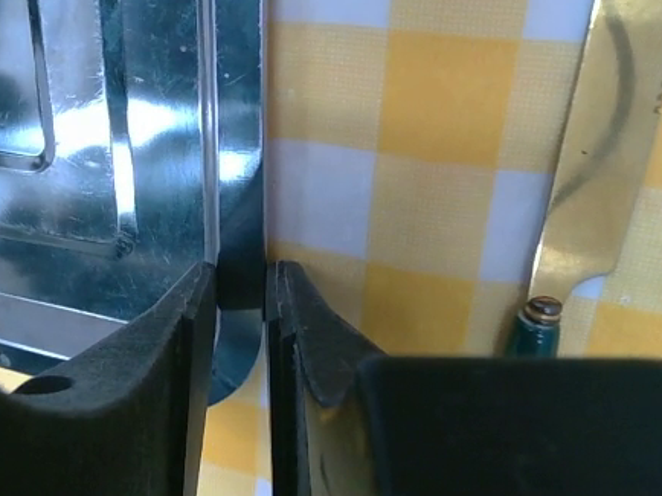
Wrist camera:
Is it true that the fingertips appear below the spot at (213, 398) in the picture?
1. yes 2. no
2
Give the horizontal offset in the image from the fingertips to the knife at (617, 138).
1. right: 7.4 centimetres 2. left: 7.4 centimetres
1
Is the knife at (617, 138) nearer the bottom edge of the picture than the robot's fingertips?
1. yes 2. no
2
